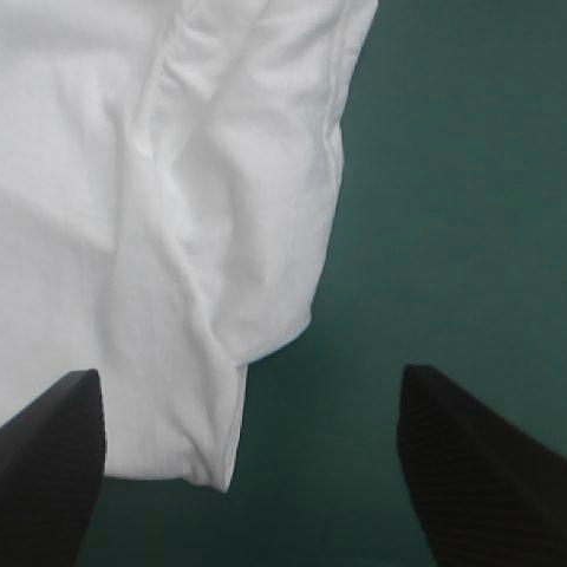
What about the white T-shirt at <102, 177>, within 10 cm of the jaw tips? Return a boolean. false
